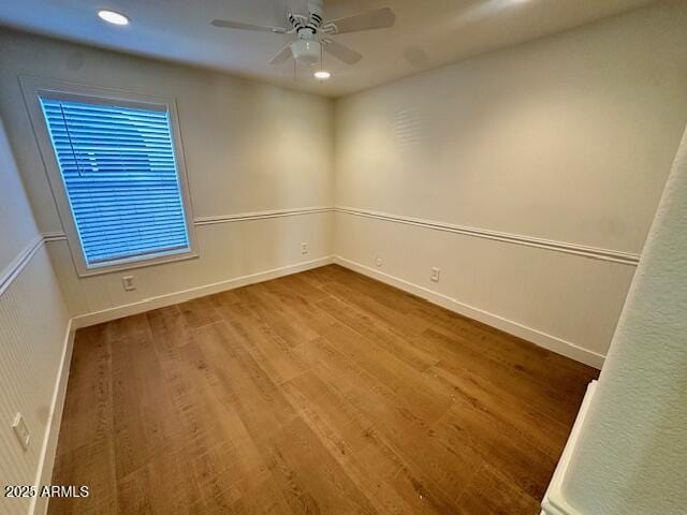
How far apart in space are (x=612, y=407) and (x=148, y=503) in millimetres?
1756

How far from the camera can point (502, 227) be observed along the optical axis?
2.43m

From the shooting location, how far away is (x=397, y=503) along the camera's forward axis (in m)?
1.26

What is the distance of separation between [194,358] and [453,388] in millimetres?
1928

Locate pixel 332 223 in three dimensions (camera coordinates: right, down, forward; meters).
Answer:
(-0.17, -0.51, 4.28)

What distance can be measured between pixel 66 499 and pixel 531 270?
3.15m

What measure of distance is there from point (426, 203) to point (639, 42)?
1719mm

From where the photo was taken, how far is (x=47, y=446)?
1.41m

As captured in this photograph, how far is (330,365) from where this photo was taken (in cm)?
213

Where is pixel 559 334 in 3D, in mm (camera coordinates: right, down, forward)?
(1724, 612, 2246)

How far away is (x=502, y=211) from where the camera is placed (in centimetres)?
240

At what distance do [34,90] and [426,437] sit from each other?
3.56 m

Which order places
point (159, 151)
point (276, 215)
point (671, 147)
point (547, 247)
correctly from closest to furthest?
1. point (671, 147)
2. point (547, 247)
3. point (159, 151)
4. point (276, 215)

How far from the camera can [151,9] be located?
1673mm

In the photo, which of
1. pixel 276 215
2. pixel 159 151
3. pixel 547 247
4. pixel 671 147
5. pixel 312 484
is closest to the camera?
pixel 312 484

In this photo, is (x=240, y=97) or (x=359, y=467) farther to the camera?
(x=240, y=97)

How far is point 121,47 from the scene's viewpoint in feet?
7.27

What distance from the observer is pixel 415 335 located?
2.51 meters

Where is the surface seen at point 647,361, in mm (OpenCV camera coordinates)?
(471, 160, 436)

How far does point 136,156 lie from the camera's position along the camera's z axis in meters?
2.57

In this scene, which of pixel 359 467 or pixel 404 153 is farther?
pixel 404 153

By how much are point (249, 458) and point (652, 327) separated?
1.69m

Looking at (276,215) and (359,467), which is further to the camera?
(276,215)
